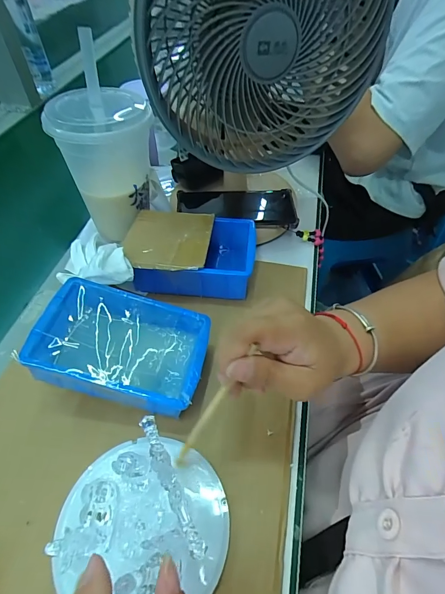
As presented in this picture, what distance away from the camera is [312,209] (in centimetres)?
55.6

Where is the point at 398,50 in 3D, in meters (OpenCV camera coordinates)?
(0.246, -0.344, 0.480)

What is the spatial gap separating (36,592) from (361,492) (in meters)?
0.237

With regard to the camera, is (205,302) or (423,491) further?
(205,302)

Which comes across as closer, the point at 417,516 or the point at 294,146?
the point at 417,516

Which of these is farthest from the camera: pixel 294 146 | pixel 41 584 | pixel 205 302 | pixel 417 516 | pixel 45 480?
pixel 205 302

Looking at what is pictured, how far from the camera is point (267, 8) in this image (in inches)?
10.95

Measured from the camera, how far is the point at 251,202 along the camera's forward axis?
56.9 cm

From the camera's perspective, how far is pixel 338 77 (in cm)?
33.1

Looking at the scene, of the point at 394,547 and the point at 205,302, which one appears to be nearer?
the point at 394,547

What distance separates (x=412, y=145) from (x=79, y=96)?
1.516 feet

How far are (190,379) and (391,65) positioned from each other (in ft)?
1.664

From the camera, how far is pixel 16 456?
306mm

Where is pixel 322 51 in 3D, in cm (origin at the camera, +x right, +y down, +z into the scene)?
(9.2, -22.4, 31.5)

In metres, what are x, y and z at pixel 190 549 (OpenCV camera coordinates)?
(-0.023, 0.181, 0.247)

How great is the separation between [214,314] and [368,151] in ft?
1.044

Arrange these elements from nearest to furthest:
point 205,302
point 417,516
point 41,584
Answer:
point 417,516 < point 41,584 < point 205,302

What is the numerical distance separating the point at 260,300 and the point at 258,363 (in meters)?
0.205

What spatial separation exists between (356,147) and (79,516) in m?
0.518

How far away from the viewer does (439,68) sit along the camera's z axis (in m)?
0.445

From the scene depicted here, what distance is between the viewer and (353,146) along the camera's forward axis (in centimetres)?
46.9

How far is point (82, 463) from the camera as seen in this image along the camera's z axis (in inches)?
12.00

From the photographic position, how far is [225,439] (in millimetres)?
312
